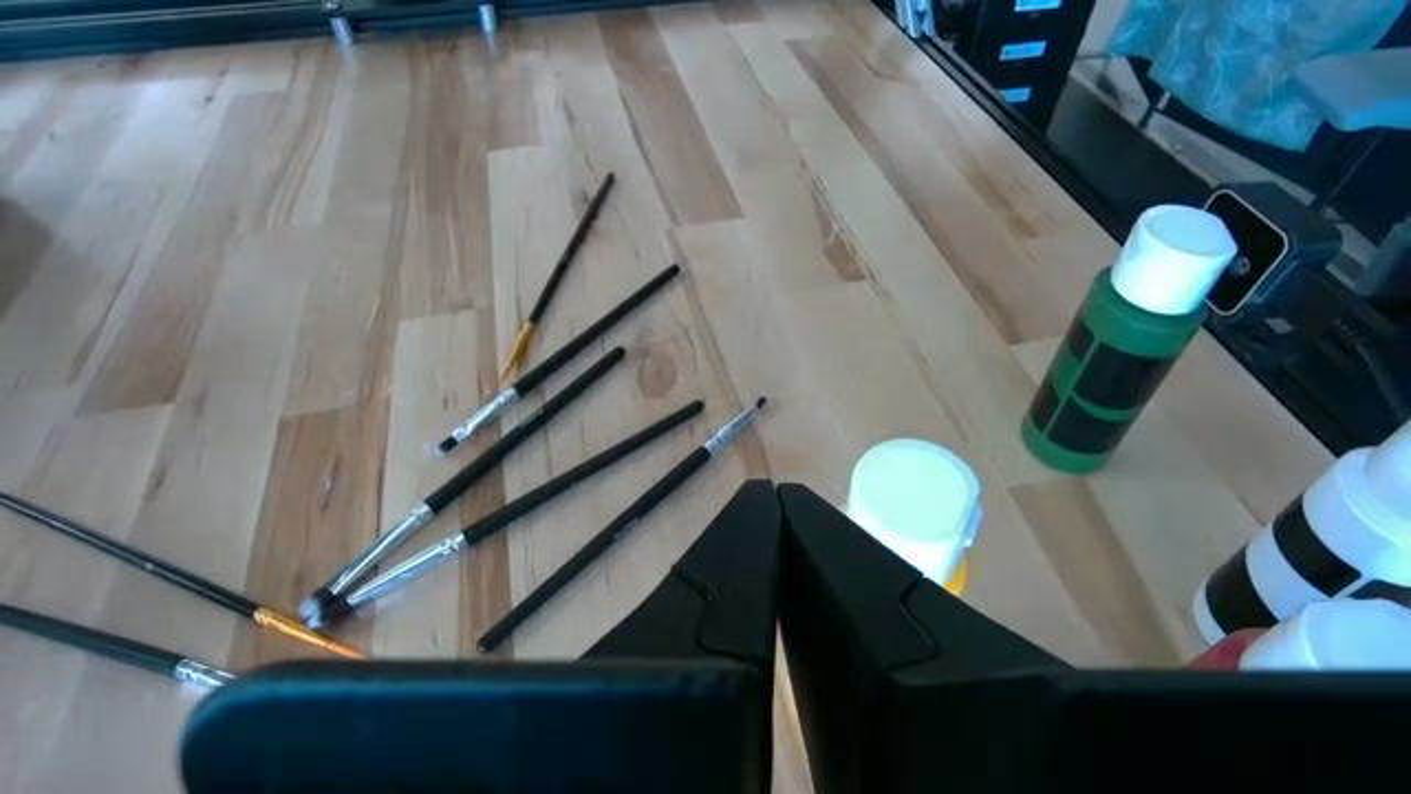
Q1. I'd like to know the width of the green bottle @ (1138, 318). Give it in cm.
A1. 3.3

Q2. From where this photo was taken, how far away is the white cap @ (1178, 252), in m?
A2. 0.201

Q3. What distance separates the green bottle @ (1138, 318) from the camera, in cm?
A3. 21.7

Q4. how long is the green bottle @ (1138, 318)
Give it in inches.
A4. 4.0

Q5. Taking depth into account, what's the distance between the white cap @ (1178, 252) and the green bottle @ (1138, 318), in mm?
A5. 23

